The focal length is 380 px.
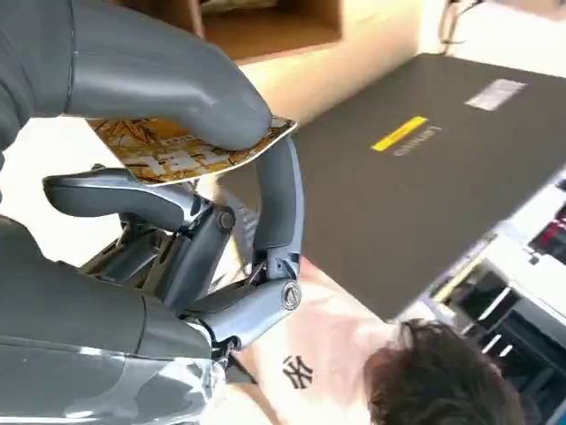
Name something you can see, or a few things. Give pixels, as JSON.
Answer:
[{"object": "card", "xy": [182, 149]}]

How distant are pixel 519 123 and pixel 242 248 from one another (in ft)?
1.231

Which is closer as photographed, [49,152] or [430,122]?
[49,152]

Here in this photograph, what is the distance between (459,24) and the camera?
548 mm

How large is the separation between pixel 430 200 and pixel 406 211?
2.3cm

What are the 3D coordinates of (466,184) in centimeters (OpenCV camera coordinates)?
(15.6, -2.4, 33.3)

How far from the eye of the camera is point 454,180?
34.1cm

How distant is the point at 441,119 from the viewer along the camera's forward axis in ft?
1.348

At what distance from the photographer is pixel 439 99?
1.442 feet

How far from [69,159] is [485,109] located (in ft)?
1.332

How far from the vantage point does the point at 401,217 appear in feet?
1.063

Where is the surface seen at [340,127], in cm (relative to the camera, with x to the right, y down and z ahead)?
(6.5, -9.9, 44.8)

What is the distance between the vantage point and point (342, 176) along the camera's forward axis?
38.1cm

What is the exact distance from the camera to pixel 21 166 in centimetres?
28.7

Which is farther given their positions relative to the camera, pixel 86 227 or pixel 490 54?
pixel 490 54

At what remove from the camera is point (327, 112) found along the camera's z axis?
1.572ft

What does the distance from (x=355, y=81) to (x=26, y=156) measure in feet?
1.226

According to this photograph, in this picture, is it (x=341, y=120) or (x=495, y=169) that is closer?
(x=495, y=169)
